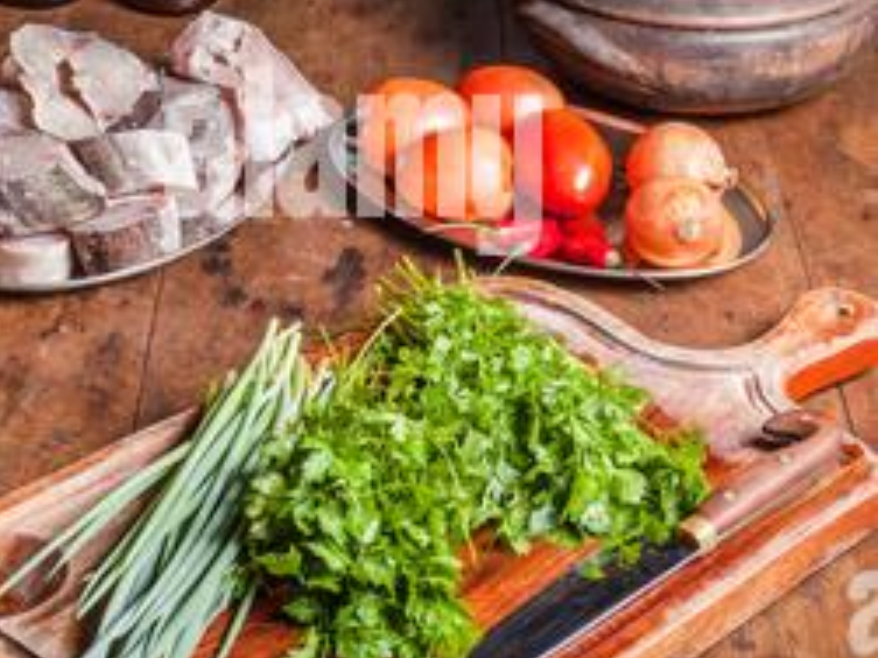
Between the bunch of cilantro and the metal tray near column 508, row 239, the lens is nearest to the bunch of cilantro.
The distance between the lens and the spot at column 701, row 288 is 205 centimetres.
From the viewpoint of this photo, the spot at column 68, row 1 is 243 centimetres away.
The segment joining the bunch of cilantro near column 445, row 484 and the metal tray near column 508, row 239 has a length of 35 centimetres.
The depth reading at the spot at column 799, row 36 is 221 centimetres.
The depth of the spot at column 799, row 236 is 213 centimetres.
